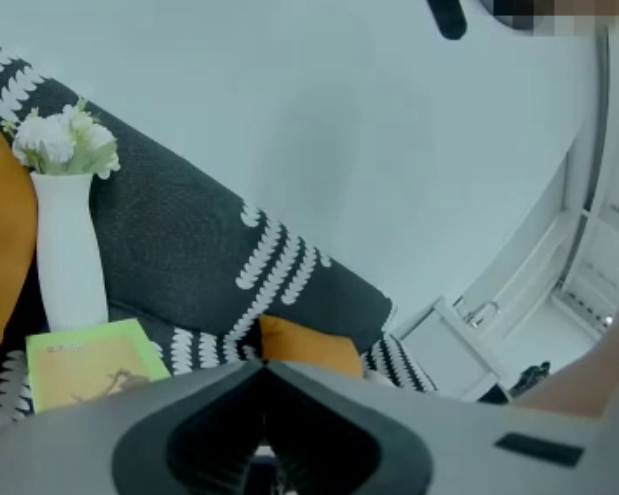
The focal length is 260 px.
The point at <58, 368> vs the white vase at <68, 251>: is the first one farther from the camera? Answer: nope
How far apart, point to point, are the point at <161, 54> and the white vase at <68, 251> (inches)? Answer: 13.8 inches
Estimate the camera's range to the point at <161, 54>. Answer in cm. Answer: 33.1 centimeters
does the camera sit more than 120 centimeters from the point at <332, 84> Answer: nope
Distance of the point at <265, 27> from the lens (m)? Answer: 0.383 meters
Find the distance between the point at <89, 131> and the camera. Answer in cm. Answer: 20.9 centimeters
